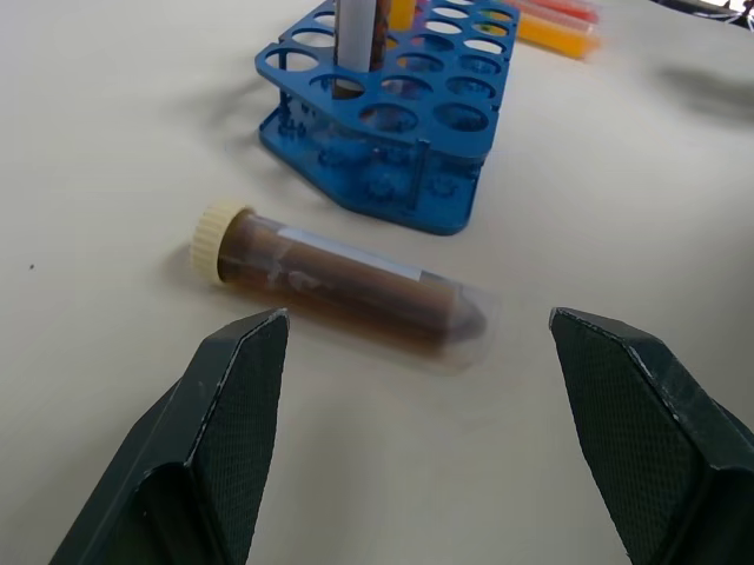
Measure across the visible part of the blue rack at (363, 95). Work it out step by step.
True size ≈ 12.1 cm
Edges: (261, 74), (496, 124)
Apparent size = √((496 − 261)² + (124 − 74)²) = 240 px
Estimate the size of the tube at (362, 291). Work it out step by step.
True size ≈ 12.4 cm
Edges: (196, 232), (489, 337)
Apparent size = √((489 − 196)² + (337 − 232)²) = 311 px
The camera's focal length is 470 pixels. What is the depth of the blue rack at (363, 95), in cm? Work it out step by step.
Distance = focal length × true size ÷ apparent size = 470 × 12.1 ÷ 240 = 23.7 cm
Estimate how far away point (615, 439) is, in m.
0.075
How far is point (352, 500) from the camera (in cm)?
13.6
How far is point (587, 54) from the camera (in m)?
0.426
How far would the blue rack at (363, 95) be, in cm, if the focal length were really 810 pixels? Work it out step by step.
Distance = focal length × true size ÷ apparent size = 810 × 12.1 ÷ 240 = 40.8 cm
